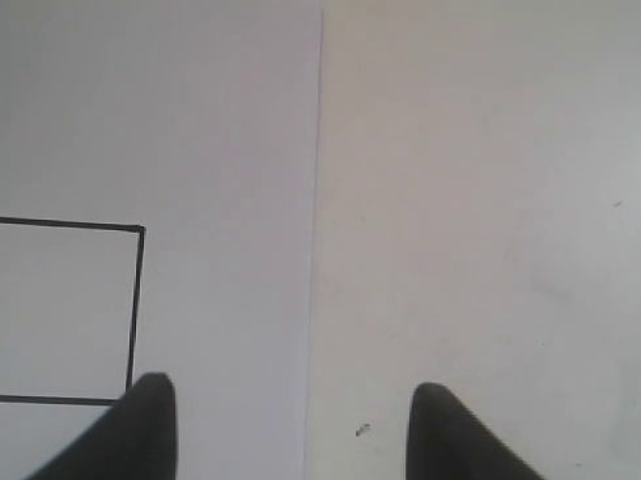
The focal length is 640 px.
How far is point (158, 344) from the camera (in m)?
0.300
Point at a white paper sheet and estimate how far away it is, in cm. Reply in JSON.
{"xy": [226, 131], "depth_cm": 32.8}
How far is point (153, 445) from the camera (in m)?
0.101
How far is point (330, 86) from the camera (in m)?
0.336
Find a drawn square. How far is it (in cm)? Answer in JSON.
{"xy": [43, 313], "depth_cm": 30.1}
